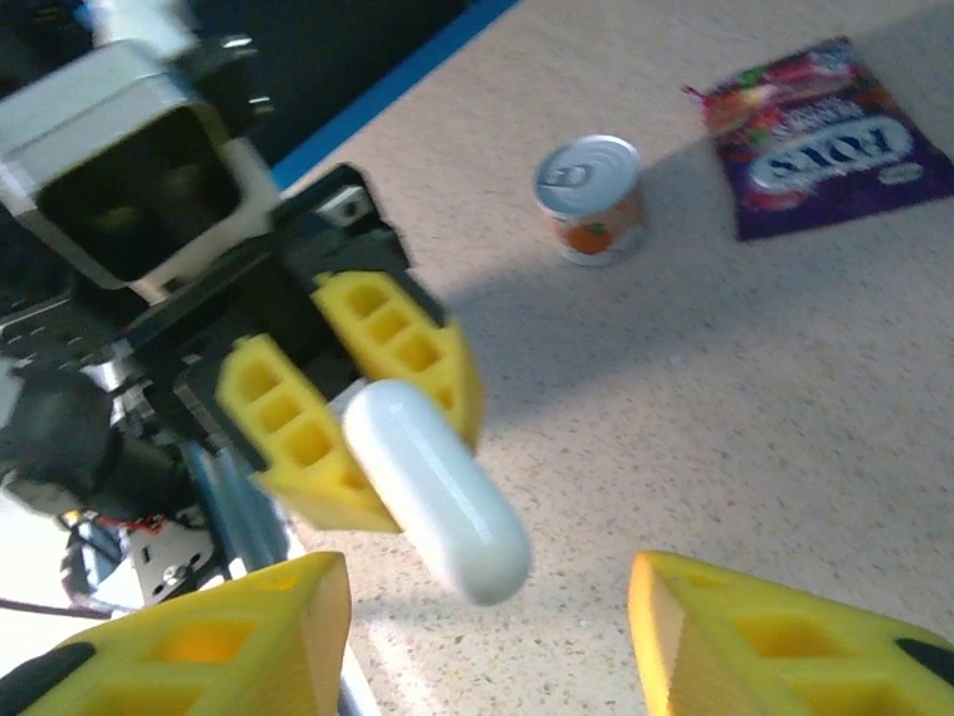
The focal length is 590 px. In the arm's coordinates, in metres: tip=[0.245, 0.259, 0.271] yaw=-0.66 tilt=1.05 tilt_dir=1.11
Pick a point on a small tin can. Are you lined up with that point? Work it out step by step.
Small tin can: pixel (588, 182)
Where the gripper would land if it went straight down: (655, 681)
Error right in the image ~ 0.009 m (measured parallel to the ground, though from here the point appears left of the landing spot)
Error up in the image ~ 0.303 m
Image right, in the arm's axes = (cos(yaw), sin(yaw)) = (cos(-0.66), sin(-0.66)) = (0.790, -0.613)
Image up, in the arm's axes = (-sin(yaw), cos(yaw)) = (0.613, 0.790)
Move = error right * image right + error up * image up = 0.009 * (0.790, -0.613) + 0.303 * (0.613, 0.790) = (0.193, 0.234) m
New position = tip + move = (0.245, 0.259) + (0.193, 0.234) = (0.438, 0.493) m
Length of the move = sqrt(0.193**2 + 0.234**2) = 0.303 m
Lined up (within 0.02 m)? 0.303 >= 0.02, so no
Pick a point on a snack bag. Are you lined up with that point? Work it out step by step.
Snack bag: pixel (820, 148)
Where the gripper would land if it went straight down: (655, 681)
Error right in the image ~ 0.160 m
Error up in the image ~ 0.304 m
Image right, in the arm's axes = (cos(yaw), sin(yaw)) = (cos(-0.66), sin(-0.66)) = (0.790, -0.613)
Image up, in the arm's axes = (-sin(yaw), cos(yaw)) = (0.613, 0.790)
Move = error right * image right + error up * image up = 0.160 * (0.790, -0.613) + 0.304 * (0.613, 0.790) = (0.313, 0.142) m
New position = tip + move = (0.245, 0.259) + (0.313, 0.142) = (0.558, 0.401) m
Length of the move = sqrt(0.313**2 + 0.142**2) = 0.344 m
Lined up (within 0.02 m)? 0.344 >= 0.02, so no
